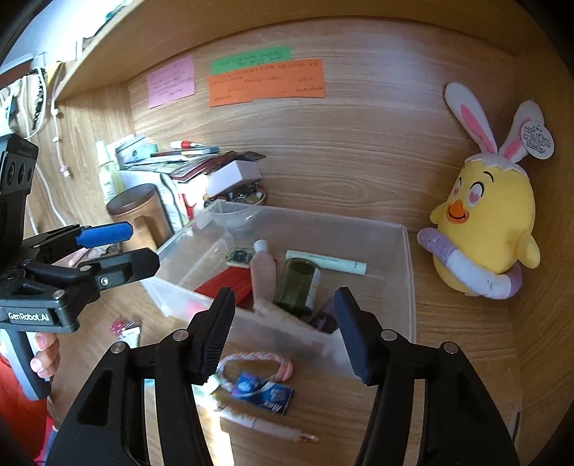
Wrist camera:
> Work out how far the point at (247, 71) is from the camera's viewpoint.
Around 282 mm
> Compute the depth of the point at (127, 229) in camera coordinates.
Around 176 mm
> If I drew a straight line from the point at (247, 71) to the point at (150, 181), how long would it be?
Around 239 mm
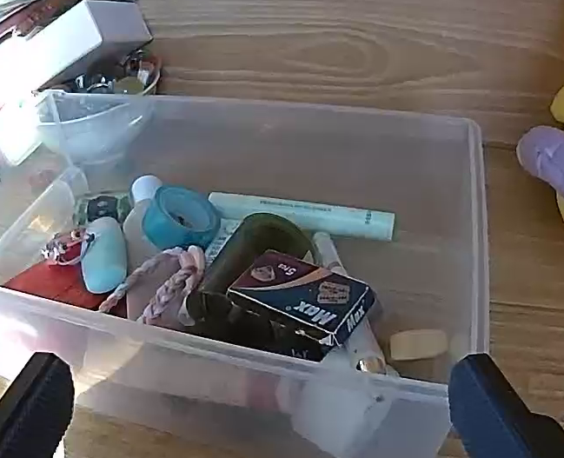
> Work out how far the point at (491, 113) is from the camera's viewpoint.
Around 357 mm
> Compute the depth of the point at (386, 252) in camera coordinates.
Around 288 mm
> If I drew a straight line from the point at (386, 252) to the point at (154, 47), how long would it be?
Around 243 mm
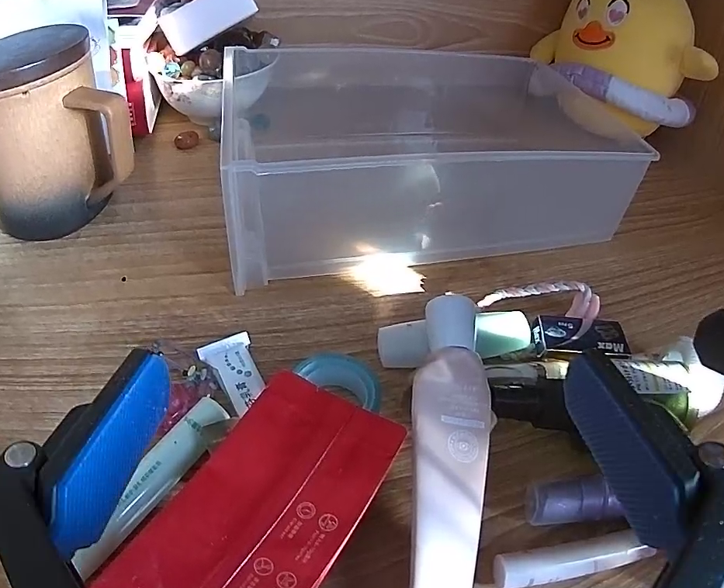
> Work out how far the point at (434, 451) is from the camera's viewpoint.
Around 159 mm
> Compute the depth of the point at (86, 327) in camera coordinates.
Around 215 mm
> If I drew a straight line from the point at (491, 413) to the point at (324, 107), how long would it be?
Around 262 mm
